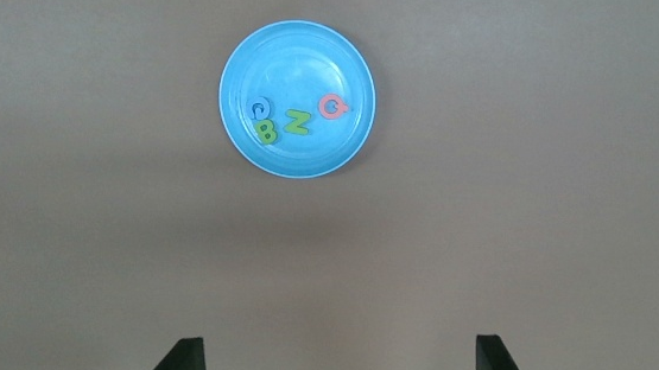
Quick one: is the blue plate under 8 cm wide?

nope

